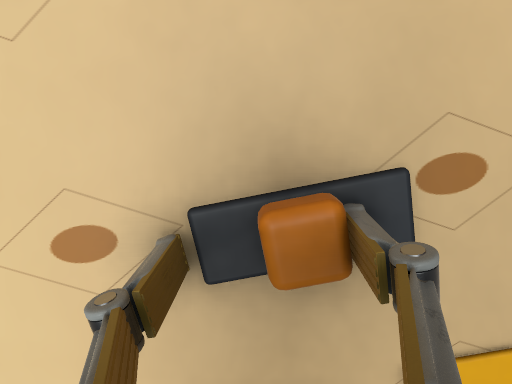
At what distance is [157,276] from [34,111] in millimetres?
113

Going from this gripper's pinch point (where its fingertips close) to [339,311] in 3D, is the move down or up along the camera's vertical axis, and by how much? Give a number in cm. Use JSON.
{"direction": "down", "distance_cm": 4.5}

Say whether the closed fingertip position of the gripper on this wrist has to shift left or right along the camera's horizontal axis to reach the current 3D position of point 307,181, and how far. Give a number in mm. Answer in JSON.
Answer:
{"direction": "right", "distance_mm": 27}

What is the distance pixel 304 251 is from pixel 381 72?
10.3 cm

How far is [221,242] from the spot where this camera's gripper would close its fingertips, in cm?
2.6

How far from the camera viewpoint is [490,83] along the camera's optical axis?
16.7cm

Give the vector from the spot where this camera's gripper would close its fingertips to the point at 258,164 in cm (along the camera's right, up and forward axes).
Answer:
(-0.1, 4.7, 0.7)

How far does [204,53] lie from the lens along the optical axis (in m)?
0.16

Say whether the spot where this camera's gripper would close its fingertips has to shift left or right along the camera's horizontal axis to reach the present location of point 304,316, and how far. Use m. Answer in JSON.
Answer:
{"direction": "right", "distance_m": 0.029}

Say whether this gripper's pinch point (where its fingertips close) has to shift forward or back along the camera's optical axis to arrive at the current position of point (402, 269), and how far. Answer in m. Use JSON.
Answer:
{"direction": "back", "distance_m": 0.062}

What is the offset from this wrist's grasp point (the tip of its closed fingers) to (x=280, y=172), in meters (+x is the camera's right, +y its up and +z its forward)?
(0.011, 0.043, 0.008)

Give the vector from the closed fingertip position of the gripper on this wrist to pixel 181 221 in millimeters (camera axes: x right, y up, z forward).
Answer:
(-47, 14, 14)

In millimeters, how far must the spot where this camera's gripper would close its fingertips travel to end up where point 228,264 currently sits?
27

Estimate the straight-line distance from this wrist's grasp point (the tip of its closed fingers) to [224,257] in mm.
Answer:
27

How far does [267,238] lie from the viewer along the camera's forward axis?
0.15m

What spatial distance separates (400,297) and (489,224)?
0.13 m

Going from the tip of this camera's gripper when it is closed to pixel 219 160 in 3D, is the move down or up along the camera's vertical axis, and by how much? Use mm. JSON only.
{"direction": "up", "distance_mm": 49}

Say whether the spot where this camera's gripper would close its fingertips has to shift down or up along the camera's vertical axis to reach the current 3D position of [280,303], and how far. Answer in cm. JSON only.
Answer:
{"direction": "down", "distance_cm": 3.9}

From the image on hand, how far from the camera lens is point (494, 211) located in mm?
184

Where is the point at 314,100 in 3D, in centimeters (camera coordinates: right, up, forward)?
(3.2, 5.0, 16.8)
